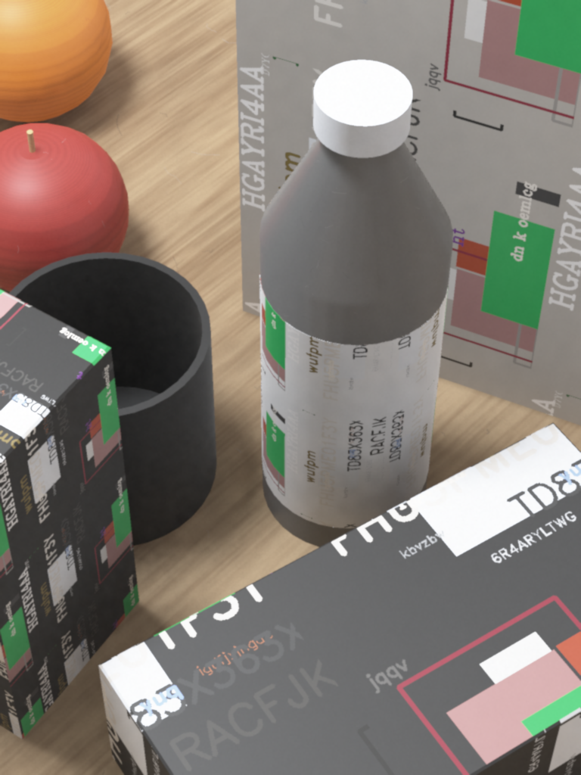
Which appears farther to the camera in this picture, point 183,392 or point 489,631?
point 183,392

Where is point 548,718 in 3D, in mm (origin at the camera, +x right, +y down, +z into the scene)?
(81, 104, 557)

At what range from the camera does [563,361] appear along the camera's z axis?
2.258 feet

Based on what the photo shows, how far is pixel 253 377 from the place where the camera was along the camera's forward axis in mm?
728

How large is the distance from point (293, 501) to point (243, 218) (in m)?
0.12

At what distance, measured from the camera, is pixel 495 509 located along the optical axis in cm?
60.8

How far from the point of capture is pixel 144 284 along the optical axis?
66.8 cm

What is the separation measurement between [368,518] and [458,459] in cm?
6.1

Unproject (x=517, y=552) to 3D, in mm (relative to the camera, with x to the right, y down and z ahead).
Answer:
(77, 56, 597)

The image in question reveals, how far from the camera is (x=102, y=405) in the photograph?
55.9 centimetres

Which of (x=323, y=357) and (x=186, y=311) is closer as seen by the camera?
(x=323, y=357)

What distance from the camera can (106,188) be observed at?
0.72 metres

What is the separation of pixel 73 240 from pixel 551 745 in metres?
0.28

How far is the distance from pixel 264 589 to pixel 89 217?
0.652 ft

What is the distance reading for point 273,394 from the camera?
625 mm

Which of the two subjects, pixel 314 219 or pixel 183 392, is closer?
pixel 314 219

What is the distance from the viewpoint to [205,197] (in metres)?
0.79

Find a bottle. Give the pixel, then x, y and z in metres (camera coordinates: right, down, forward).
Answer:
(351, 312), at (0.020, -0.024, 0.569)
